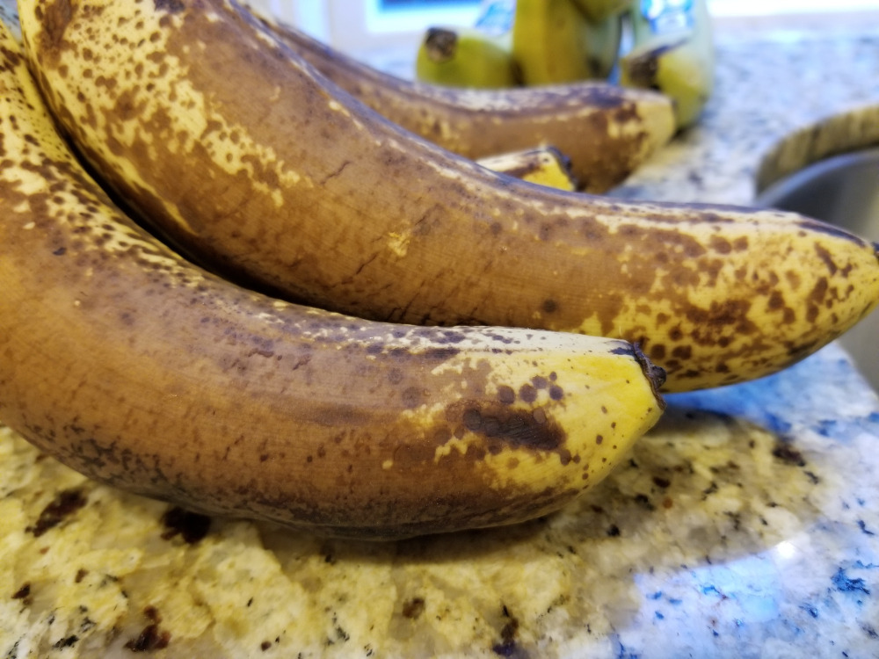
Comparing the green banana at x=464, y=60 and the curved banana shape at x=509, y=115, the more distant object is the green banana.
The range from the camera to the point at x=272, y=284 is 245 mm.
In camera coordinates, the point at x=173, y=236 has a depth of 245 mm.
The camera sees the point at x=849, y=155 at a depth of 433 mm.
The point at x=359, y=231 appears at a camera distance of 234 mm.
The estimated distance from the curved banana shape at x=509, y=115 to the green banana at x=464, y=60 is 85 mm.
